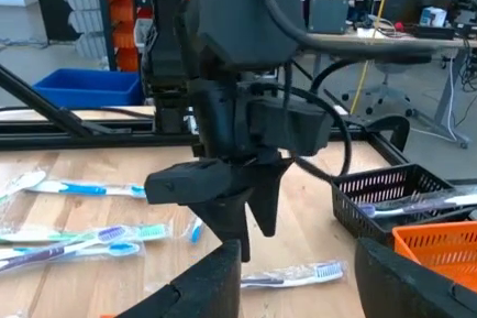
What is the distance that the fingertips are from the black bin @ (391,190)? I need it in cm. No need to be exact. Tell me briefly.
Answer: Something like 43 centimeters.
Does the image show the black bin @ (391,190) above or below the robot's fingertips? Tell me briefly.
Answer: The black bin @ (391,190) appears above the robot's fingertips in the image.
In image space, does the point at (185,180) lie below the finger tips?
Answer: No.
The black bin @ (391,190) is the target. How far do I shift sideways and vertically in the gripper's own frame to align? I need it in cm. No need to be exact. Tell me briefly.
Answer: You'd move 17 centimeters right and 12 centimeters down.
